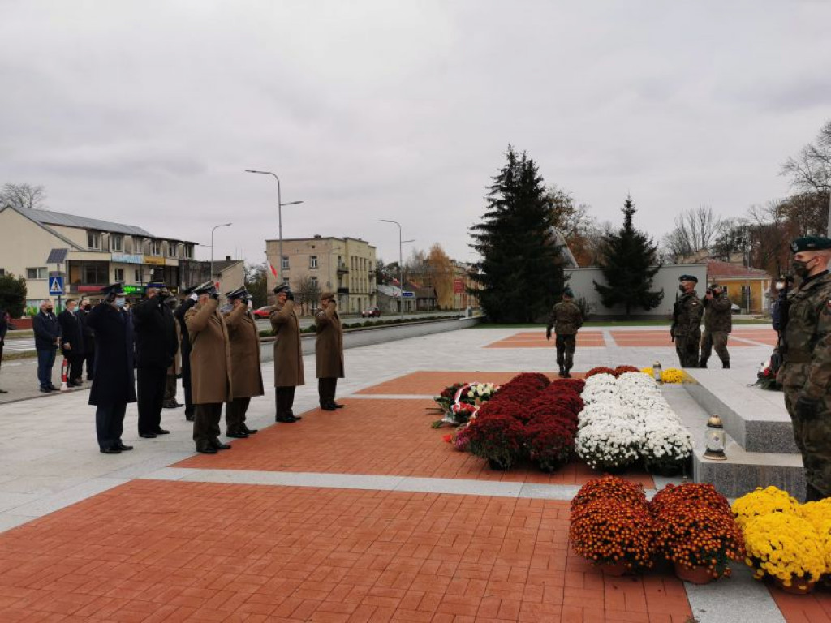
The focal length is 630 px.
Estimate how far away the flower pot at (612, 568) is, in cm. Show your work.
Edge pixels: (595, 565), (628, 573)
True span ≈ 21.3 cm
Span in pixels = √((628 - 595)² + (573 - 565)²) = 34 px
Depth = focal length × true span / span in pixels = 630 × 21.3 / 34 = 394.7 cm
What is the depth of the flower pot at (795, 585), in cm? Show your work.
Edge pixels: (774, 582), (816, 582)
True span ≈ 24.0 cm
Span in pixels = 816 - 774 = 42 px
Depth = focal length × true span / span in pixels = 630 × 24.0 / 42 = 360.0 cm
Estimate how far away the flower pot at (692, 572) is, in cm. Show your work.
Edge pixels: (675, 573), (715, 577)
True span ≈ 24.4 cm
Span in pixels = √((715 - 675)² + (577 - 573)²) = 40 px
Depth = focal length × true span / span in pixels = 630 × 24.4 / 40 = 384.3 cm
